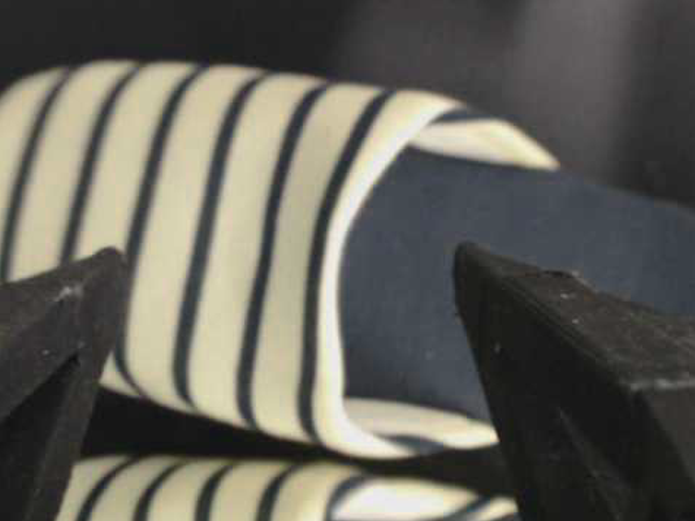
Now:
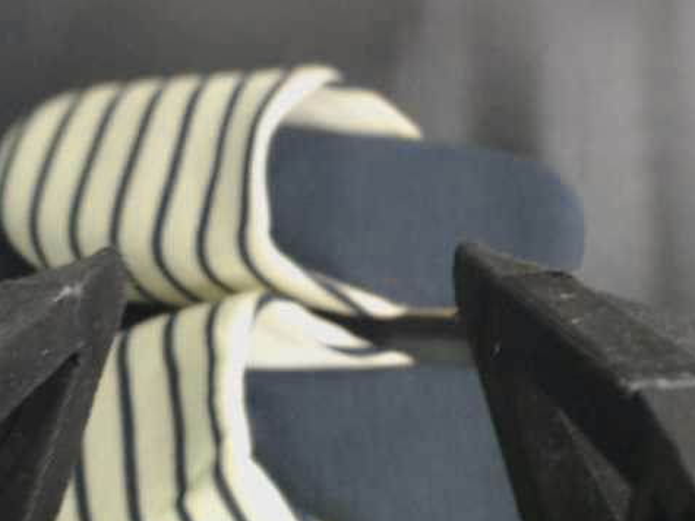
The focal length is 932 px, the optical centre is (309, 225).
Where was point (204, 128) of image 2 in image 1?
[237, 197]
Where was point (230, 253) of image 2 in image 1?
[277, 392]
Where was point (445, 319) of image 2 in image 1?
hidden
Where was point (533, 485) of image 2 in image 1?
on the gripper
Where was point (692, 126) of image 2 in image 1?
out of view
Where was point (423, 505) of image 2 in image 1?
out of view
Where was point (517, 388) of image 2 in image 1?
on the gripper
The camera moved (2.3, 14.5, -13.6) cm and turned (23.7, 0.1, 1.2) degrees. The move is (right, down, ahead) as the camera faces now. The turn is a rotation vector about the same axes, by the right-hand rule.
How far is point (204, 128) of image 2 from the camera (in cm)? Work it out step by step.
In image 1: (237, 197)
Lens distortion: small
Corrected for the turn = (237, 197) rotated by (-23.7, -0.1, -1.2) degrees = (233, 603)
Parallax in y = 603 - 128 = 475 px
Pixels from centre = 603 - 225 = 378 px
Depth = (focal length * move down - pixels from centre * move ahead) / parallax = (932 * 14.5 - 378 * (-13.6)) / 475 = (13514 - (-5140.8)) / 475 = 18654.8 / 475 = 39.3 cm
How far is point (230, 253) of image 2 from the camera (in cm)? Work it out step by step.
In image 1: (277, 392)
Lens distortion: small
Corrected for the turn = (277, 392) rotated by (-23.7, -0.1, -1.2) degrees = (278, 851)
Parallax in y = 851 - 253 = 598 px
Pixels from centre = 851 - 225 = 626 px
Depth = (focal length * move down - pixels from centre * move ahead) / parallax = (932 * 14.5 - 626 * (-13.6)) / 598 = (13514 - (-8513.6)) / 598 = 22027.6 / 598 = 36.8 cm
